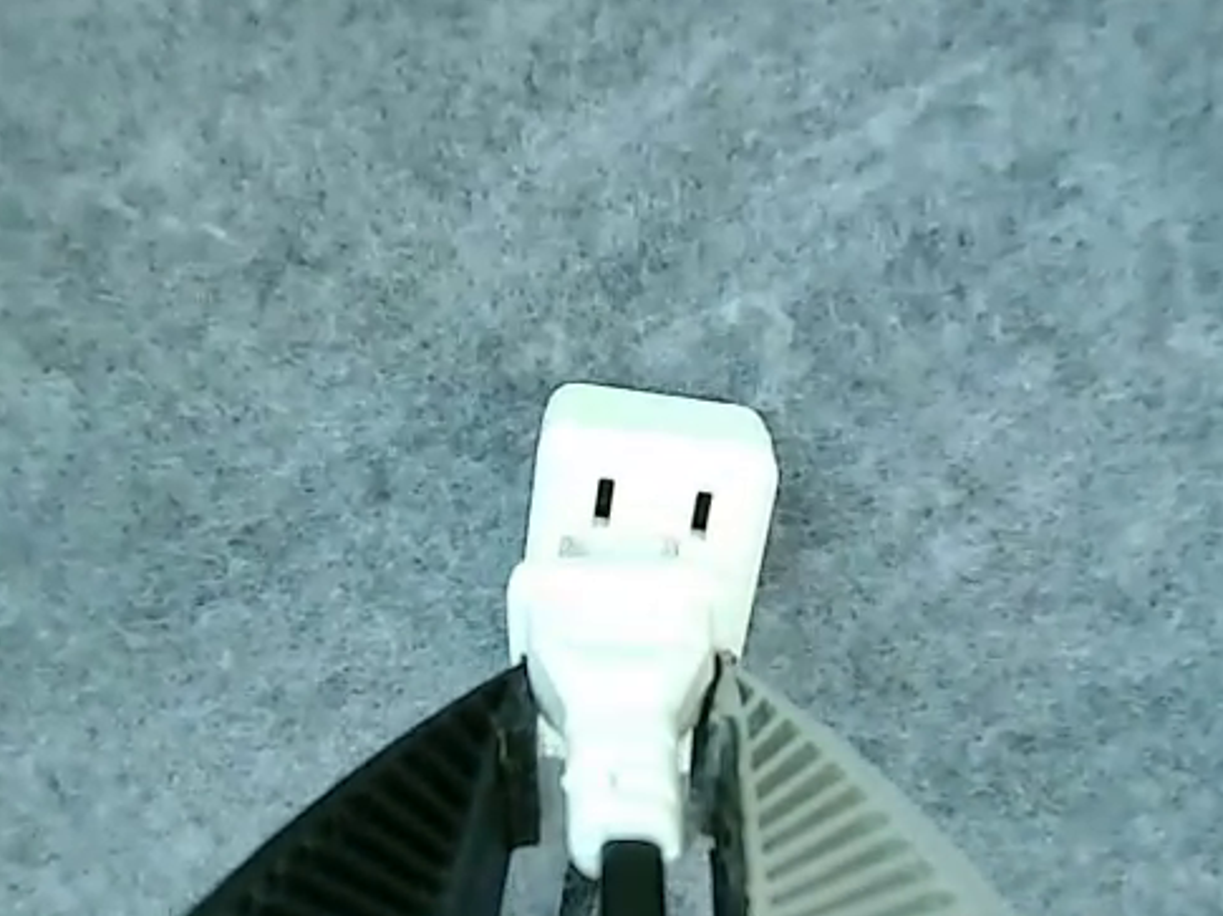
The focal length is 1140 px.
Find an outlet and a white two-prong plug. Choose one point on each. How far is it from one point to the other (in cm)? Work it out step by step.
Outlet: at (644, 475), depth ≈ 13.9 cm
White two-prong plug: at (631, 589), depth ≈ 13.2 cm
Offset across the image ≈ 1.4 cm
Depth offset = 13.9 - 13.2 = 0.7 cm
Straight-line distance = sqrt(offset across the image^2 + depth offset^2) = sqrt(1.4^2 + 0.7^2) = 1.6 cm
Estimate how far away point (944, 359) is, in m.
0.149
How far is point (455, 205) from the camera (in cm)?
14.4
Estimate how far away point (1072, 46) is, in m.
0.135
